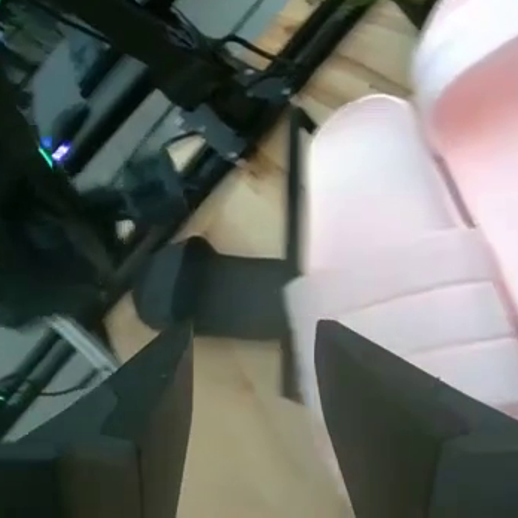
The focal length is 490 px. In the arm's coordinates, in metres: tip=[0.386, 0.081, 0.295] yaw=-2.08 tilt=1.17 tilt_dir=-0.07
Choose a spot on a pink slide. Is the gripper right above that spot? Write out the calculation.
Pink slide: at (399, 274)
Spot straight below the gripper: (479, 443)
Offset right in the image ≈ -0.003 m
Offset up in the image ≈ 0.065 m
Image right, in the arm's axes = (cos(yaw), sin(yaw)) = (cos(-2.08), sin(-2.08)) = (-0.487, -0.873)
Image up, in the arm's axes = (-sin(yaw), cos(yaw)) = (0.873, -0.487)
Move = offset right × image right + offset up × image up = -0.003 × (-0.487, -0.873) + 0.065 × (0.873, -0.487) = (0.058, -0.029) m
Target = tip + move = (0.386, 0.081) + (0.058, -0.029) = (0.444, 0.052) m
Length of the move = √(0.058² + (-0.029)²) = 0.065 m
Lined up (within 0.02 m)? 0.065 ≥ 0.02, so no
